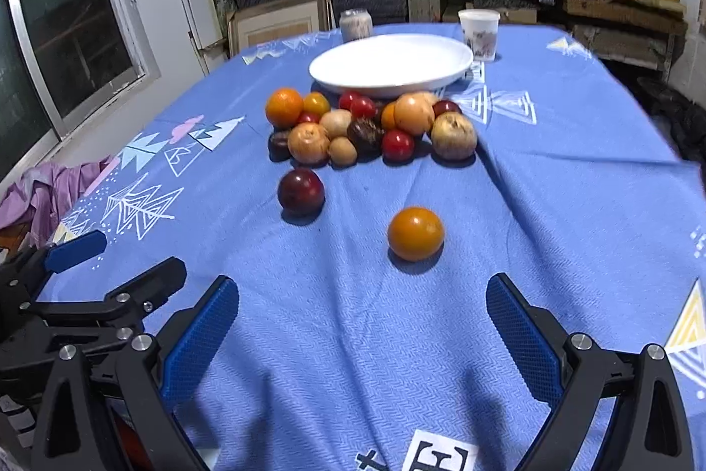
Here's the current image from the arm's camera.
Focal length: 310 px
Q1. One person says the dark plum seen at (301, 190) is left of the orange seen at (415, 233) in the camera view; another says right. Which word did the mistaken person use: right or left? Return JSON.
A1. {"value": "right"}

Q2. If you reflected this image in a mirror held along its side edge, would the reflection show the dark plum seen at (301, 190) to the right or left of the orange seen at (415, 233)? Return JSON.
A2. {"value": "right"}

